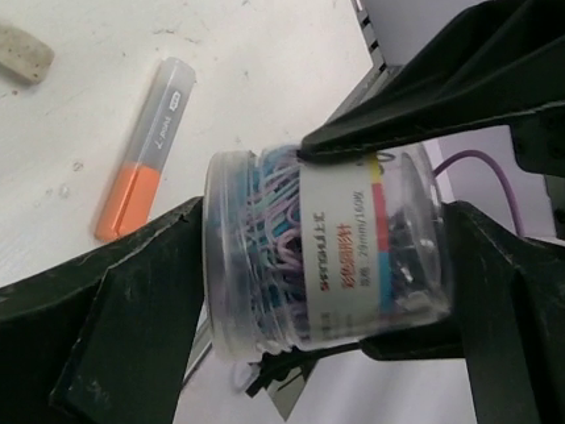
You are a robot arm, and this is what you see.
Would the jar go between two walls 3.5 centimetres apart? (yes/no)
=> No
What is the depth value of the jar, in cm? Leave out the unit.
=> 12.3
